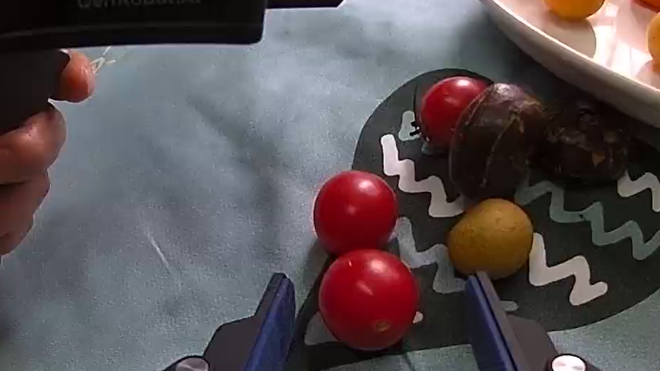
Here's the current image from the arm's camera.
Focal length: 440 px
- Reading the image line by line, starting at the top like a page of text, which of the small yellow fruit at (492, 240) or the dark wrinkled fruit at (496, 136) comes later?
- the small yellow fruit
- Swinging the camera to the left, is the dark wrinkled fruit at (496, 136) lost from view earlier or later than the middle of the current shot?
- earlier
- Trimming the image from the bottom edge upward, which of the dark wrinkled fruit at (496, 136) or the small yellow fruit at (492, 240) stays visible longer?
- the dark wrinkled fruit
